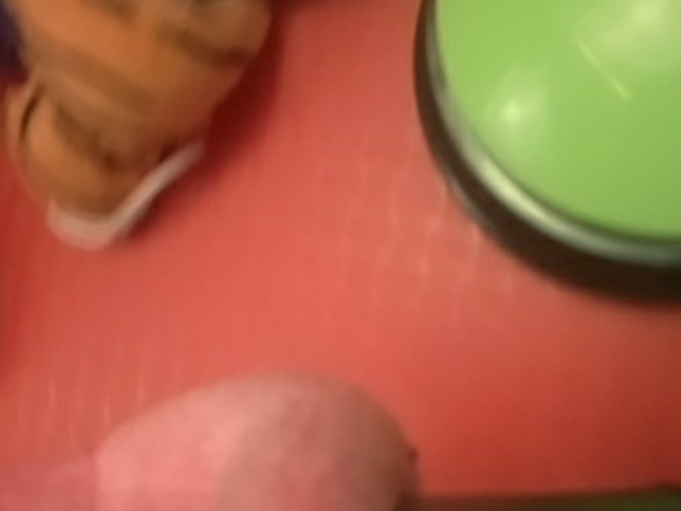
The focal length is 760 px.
sensor-to-point at (31,111) distance: 15.6 cm
the point at (279,120) depth value: 16.1 cm
the point at (500,397) distance to camera: 14.2 cm
the point at (481,385) depth estimate: 14.3 cm
the point at (83,203) range from camera: 15.6 cm
depth to the point at (277,277): 15.9 cm
depth at the point at (360,33): 15.7 cm
range the point at (481,385) to the point at (279,120): 6.8 cm
